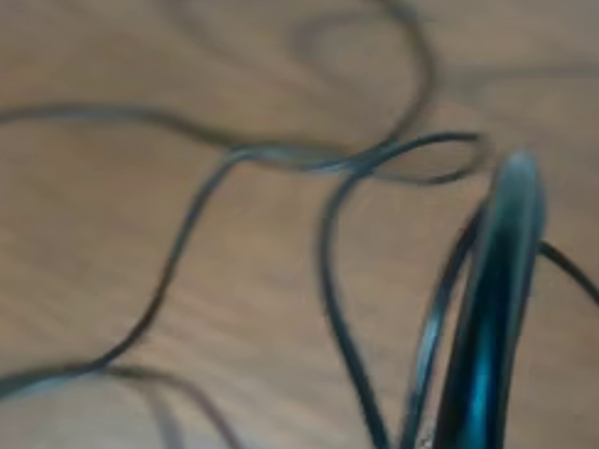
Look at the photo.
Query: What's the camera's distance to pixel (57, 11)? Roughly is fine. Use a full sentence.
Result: From the look of it, pixel (57, 11) is 56 centimetres from the camera.
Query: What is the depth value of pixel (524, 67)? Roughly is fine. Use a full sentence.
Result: Pixel (524, 67) is at a depth of 48 centimetres.
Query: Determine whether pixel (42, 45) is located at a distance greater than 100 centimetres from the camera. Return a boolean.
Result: False
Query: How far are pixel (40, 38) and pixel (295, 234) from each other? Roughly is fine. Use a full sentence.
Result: The real-world distance between pixel (40, 38) and pixel (295, 234) is approximately 22 centimetres.
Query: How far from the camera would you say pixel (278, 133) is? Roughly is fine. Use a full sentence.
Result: The depth of pixel (278, 133) is 50 centimetres.
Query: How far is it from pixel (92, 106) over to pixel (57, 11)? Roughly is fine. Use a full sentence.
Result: The direct distance between pixel (92, 106) and pixel (57, 11) works out to 8 centimetres.
